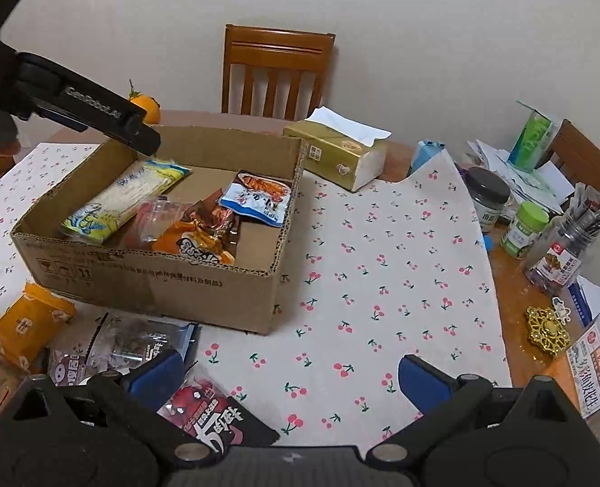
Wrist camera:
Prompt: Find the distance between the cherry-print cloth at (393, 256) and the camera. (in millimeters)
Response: 376 mm.

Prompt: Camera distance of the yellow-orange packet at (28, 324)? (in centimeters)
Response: 21 cm.

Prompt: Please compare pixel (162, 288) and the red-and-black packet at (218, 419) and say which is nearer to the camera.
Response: The red-and-black packet at (218, 419).

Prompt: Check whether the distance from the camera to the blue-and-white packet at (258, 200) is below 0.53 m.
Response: Yes.

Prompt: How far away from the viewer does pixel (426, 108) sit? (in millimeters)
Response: 1168 mm.

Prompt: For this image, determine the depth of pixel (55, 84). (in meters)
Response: 0.11 m.

